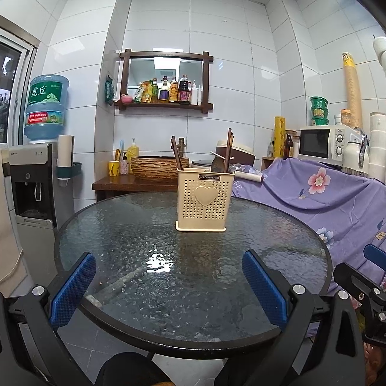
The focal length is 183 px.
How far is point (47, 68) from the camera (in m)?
0.828
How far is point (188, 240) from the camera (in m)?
0.425
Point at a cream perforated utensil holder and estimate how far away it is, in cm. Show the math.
Position in the image: (204, 200)
Opposite edges: (177, 199), (229, 201)
Size in pixels = sqrt((229 - 177)**2 + (201 - 199)**2) = 52 px
Real size ~ 13.2 cm
Depth = focal length * real size / size in pixels = 183 * 13.2 / 52 = 46.5 cm
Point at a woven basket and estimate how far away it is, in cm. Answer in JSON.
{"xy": [159, 168], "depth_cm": 103.1}
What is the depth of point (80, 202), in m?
1.105
